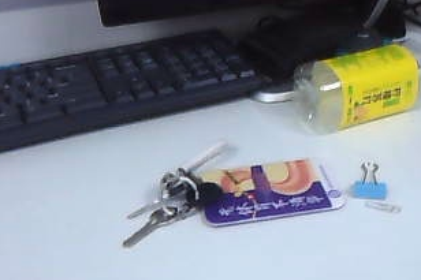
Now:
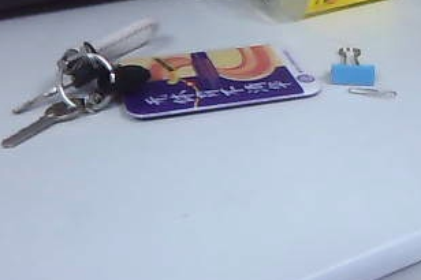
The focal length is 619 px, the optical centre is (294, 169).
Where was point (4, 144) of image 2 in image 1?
[124, 245]
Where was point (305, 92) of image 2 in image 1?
[333, 206]
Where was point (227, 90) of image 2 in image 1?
[276, 204]
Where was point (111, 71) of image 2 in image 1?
[196, 190]
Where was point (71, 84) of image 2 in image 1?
[168, 196]
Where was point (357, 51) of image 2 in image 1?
[375, 166]
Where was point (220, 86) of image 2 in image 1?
[272, 200]
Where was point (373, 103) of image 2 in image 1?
[383, 216]
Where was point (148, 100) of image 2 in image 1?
[221, 211]
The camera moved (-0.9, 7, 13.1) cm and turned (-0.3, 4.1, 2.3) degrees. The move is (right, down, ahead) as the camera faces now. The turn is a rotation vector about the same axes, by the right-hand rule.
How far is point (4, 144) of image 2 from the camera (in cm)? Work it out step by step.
In image 1: (124, 245)
Lens distortion: small
With the camera's turn undone = (124, 245) rotated by (0.3, -4.1, -2.3) degrees = (79, 251)
Shift in y = 251 - 144 = 107 px
Pixels from centre = 251 - 169 = 82 px
Depth = (focal length × move down - pixels from centre × move ahead) / shift = (619 × 7 - 82 × 13.1) / 107 = (4333 - 1074.2) / 107 = 3258.8 / 107 = 30.5 cm
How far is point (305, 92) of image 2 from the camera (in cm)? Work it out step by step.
In image 1: (333, 206)
Lens distortion: small
With the camera's turn undone = (333, 206) rotated by (0.3, -4.1, -2.3) degrees = (290, 202)
Shift in y = 202 - 92 = 110 px
Pixels from centre = 202 - 169 = 33 px
Depth = (focal length × move down - pixels from centre × move ahead) / shift = (619 × 7 - 33 × 13.1) / 110 = (4333 - 432.3) / 110 = 3900.7 / 110 = 35.5 cm
